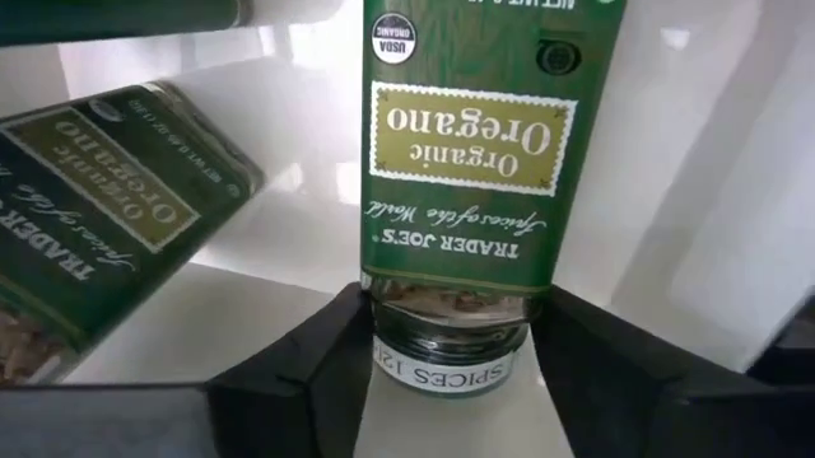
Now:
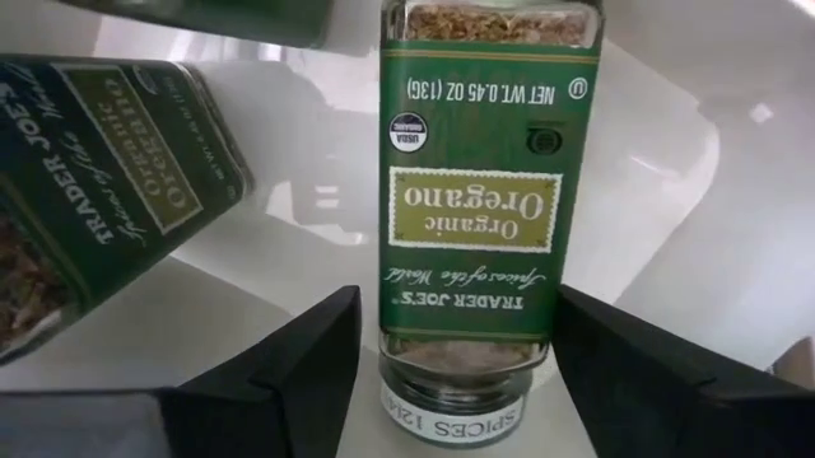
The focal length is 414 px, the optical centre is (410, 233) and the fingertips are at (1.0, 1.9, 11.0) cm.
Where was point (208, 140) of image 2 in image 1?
[194, 148]
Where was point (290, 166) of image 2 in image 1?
[294, 147]
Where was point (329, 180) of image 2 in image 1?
[339, 153]
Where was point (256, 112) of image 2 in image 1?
[247, 107]
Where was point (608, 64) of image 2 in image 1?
out of view
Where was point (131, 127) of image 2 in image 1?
[96, 161]
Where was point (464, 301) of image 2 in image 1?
[452, 244]
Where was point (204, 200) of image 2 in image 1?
[200, 207]
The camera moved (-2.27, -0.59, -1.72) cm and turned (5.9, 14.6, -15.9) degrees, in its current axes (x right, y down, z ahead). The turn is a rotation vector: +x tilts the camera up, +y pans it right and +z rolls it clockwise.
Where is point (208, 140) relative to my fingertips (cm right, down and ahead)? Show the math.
Same point in image 1: (194, 148)
Lens distortion: small
Corrected for the turn = (194, 148) rotated by (-5.9, -14.6, 15.9) degrees = (79, 100)
Shift in x = 79 - 208 = -129 px
Pixels from centre = 79 - 410 = -331 px
Depth = (focal length × move right - pixels from centre × move ahead) / shift = (414 × (-2.27) - (-331) × (-1.72)) / (-129) = (-939.78 - 569.32) / (-129) = -1509.1 / (-129) = 11.7 cm
Right of the camera = (x - centre x) × depth / focal length = (208 - 410) × 11.7 / 414 = -5.7 cm
Down from the camera = (y - centre y) × depth / focal length = (140 - 233) × 11.7 / 414 = -2.6 cm
Offset = (right, down, depth) - fingertips = (-5.7, -2.6, 11.7) - (1.0, 1.9, 11.0) = (-6.7, -4.5, 0.7) cm
If I closed now, would that point be between the fingertips? no
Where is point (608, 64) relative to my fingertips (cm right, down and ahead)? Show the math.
Same point in image 1: out of view, so can't triangulate
Depth by eye ≈ 11.8 cm
Right of the camera = (x - centre x) × depth / focal length = (608 - 410) × 11.8 / 414 = 5.6 cm
Down from the camera = (y - centre y) × depth / focal length = (64 - 233) × 11.8 / 414 = -4.8 cm
Offset = (right, down, depth) - fingertips = (5.6, -4.8, 11.8) - (1.0, 1.9, 11.0) = (4.6, -6.7, 0.8) cm
If I closed now, would that point be between the fingertips? no
